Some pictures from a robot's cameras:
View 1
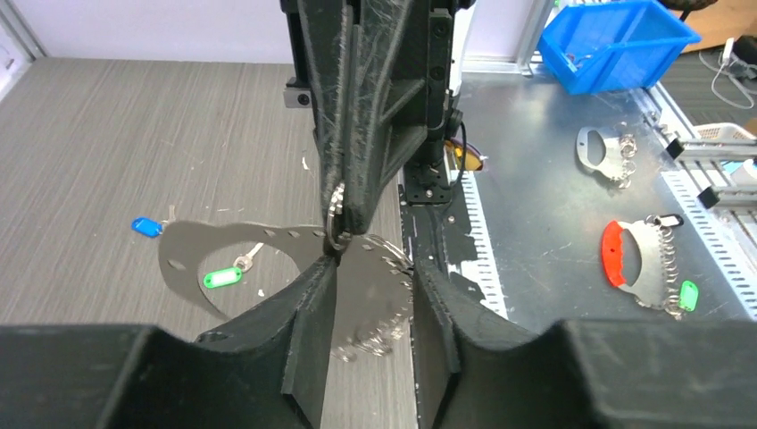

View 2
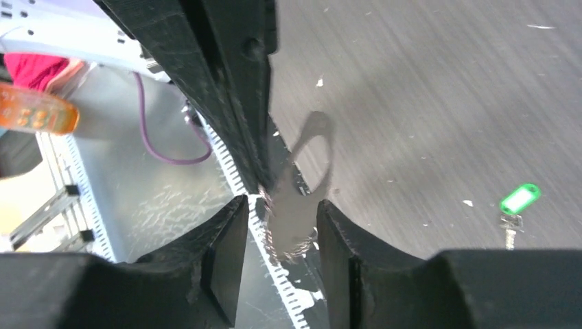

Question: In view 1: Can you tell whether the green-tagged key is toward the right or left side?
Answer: left

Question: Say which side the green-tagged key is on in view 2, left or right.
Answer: right

